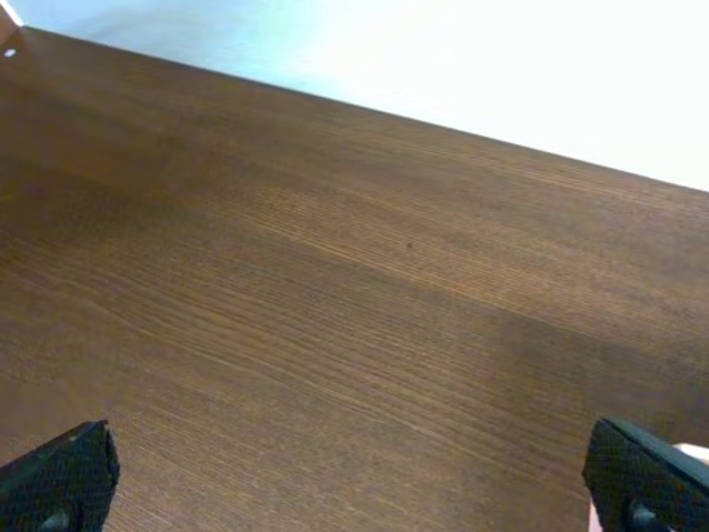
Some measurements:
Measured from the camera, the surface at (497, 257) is 14.9 inches away.
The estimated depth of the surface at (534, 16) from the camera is 12.8 inches.
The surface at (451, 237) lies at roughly 15.3 inches from the camera.
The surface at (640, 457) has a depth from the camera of 3.1 inches.
